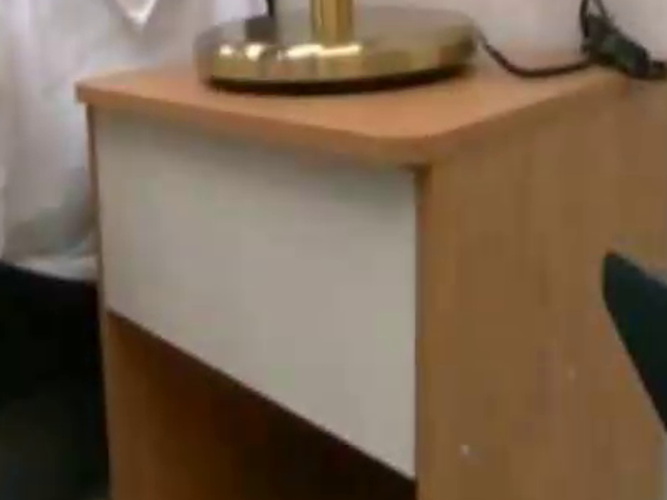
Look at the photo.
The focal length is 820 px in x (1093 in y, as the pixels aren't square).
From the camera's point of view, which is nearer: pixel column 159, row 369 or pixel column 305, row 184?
Pixel column 305, row 184.
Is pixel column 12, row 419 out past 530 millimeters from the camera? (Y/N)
Y.
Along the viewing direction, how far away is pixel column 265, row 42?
636 millimeters.
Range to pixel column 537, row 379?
595 millimeters.
